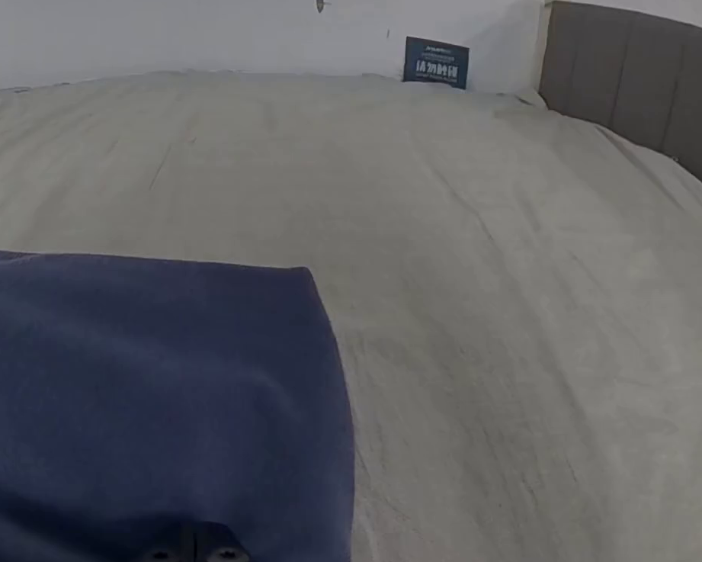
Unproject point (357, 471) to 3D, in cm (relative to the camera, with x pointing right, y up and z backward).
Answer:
(0.5, -6.7, -14.6)

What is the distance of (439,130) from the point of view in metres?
0.520

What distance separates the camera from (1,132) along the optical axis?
0.390 meters

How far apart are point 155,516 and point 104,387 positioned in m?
0.043

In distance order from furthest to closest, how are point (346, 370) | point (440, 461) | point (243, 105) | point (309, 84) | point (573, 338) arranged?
point (309, 84), point (243, 105), point (573, 338), point (346, 370), point (440, 461)

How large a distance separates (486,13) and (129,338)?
4.125 ft

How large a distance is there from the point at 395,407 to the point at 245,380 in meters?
0.070

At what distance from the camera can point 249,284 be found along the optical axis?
0.533 feet

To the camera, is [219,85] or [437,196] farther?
[219,85]

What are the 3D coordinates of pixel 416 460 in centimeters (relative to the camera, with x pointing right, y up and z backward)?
(2.7, -6.5, -15.3)

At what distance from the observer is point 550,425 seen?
0.582 feet

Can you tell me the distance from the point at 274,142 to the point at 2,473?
1.206ft

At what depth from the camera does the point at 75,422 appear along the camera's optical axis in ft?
0.326

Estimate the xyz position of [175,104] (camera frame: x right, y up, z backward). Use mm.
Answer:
(-213, 240, -512)

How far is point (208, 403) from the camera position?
4.67 inches

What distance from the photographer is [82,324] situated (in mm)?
122

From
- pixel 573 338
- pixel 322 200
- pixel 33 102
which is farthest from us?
pixel 33 102

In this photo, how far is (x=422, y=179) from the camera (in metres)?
0.370

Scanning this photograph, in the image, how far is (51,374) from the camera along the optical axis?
4.15 inches

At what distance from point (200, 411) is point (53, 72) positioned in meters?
1.198

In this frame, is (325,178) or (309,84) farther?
(309,84)

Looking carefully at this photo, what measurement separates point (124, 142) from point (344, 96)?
14.77 inches
